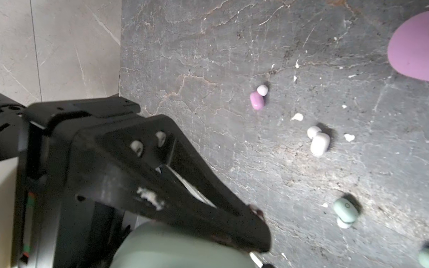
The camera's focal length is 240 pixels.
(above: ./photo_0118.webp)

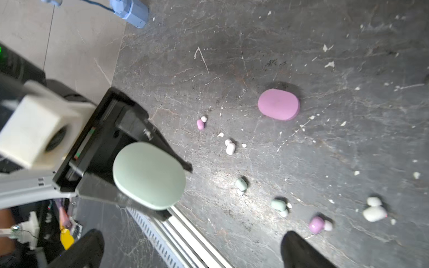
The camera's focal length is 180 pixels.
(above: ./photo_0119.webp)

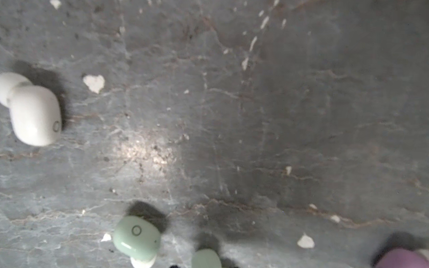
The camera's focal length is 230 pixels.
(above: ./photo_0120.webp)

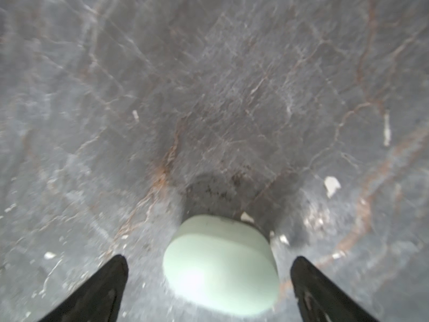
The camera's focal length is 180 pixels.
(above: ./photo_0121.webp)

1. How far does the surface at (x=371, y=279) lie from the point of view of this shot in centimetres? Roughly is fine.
10cm
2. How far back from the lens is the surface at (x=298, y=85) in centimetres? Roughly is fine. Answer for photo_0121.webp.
9cm
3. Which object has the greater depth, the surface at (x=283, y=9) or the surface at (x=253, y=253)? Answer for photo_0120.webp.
The surface at (x=253, y=253)
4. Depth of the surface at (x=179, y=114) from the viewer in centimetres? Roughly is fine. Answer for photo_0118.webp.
43cm
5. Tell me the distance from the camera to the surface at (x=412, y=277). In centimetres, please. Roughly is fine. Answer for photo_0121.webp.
10cm
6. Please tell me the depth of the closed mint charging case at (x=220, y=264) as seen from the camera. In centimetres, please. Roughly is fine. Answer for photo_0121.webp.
9cm
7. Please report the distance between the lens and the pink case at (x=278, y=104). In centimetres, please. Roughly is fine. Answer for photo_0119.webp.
29cm
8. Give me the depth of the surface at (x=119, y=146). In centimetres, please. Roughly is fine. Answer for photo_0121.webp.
11cm
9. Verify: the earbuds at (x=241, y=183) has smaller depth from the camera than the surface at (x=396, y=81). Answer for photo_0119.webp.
Nope
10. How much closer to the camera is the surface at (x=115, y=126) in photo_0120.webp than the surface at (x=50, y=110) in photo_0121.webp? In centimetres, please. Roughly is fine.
2cm
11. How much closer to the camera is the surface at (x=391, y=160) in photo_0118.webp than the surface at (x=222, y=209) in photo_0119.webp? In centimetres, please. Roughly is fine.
14cm
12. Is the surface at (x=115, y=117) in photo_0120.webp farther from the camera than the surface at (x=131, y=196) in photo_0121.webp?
Nope
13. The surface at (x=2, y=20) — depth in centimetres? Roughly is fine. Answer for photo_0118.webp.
46cm
